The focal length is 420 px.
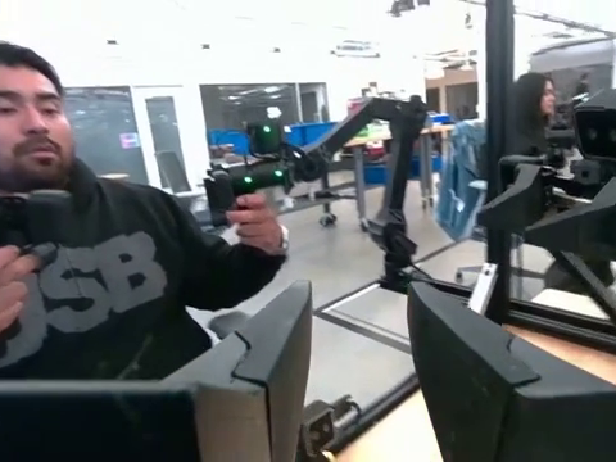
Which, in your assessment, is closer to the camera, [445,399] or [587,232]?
[445,399]

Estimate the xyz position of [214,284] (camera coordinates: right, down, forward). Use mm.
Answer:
(-183, 105, 832)

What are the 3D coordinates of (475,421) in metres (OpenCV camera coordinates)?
(0.028, 0.032, 0.069)

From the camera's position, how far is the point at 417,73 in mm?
5343

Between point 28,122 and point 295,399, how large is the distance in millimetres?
738

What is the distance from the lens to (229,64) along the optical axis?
4.905 m

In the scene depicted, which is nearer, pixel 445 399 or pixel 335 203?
pixel 445 399

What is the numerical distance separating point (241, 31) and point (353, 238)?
2.768 meters

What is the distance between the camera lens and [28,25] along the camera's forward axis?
13.915 ft

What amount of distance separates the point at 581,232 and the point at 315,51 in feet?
17.480

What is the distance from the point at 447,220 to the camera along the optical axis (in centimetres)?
255.1

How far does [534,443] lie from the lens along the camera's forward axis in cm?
5.3

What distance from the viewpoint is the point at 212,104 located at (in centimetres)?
493.6

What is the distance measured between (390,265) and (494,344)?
866 mm

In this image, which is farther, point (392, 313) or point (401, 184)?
point (392, 313)

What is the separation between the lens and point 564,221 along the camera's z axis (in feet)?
0.866

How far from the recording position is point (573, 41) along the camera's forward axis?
14.156 ft

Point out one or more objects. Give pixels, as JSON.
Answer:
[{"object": "person", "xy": [71, 284]}]
